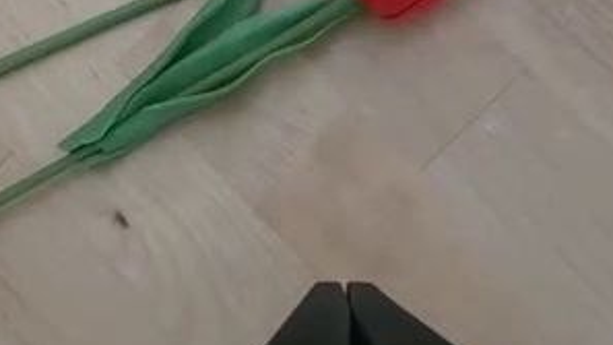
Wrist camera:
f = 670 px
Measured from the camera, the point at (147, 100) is 8.7 inches away.
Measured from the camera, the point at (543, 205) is 8.4 inches away.
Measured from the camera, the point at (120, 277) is 8.8 inches away.
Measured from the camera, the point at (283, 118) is 8.8 inches away.
